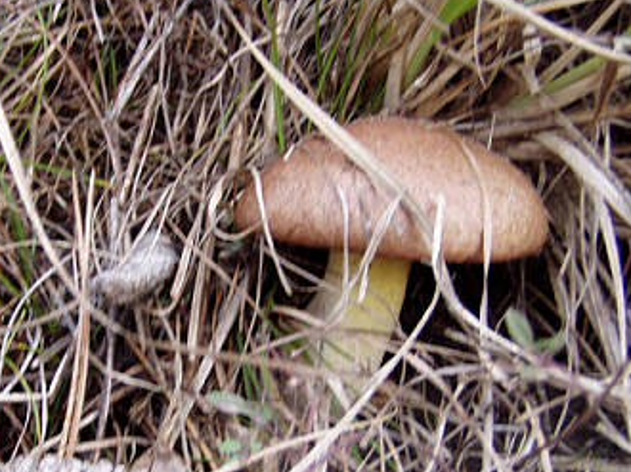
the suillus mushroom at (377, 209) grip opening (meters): 0.053
